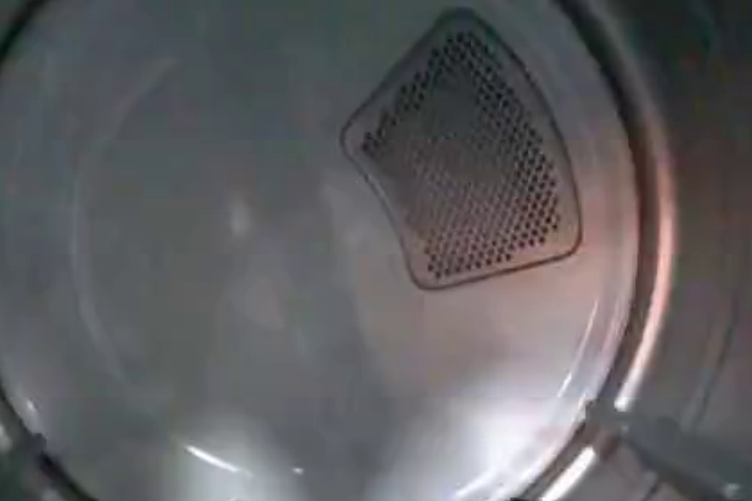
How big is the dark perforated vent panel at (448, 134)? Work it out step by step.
Real size ≈ 21.6 cm
Endpoints: (405, 54), (520, 267)
Size in the image = √((520 − 405)² + (267 − 54)²) = 242 px
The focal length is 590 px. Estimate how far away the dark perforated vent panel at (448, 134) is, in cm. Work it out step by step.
Depth = focal length × real size ÷ size in the image = 590 × 21.6 ÷ 242 = 52.7 cm
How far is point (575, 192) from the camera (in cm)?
53.0
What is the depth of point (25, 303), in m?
0.528
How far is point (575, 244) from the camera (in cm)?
54.2
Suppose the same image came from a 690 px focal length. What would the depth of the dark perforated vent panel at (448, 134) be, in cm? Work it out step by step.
Depth = focal length × real size ÷ size in the image = 690 × 21.6 ÷ 242 = 61.6 cm
